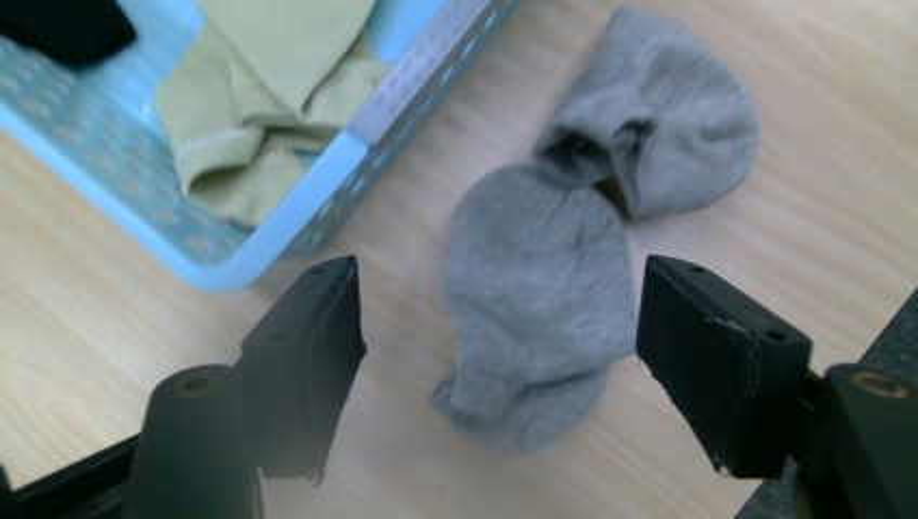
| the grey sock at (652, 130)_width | 0.084 m |
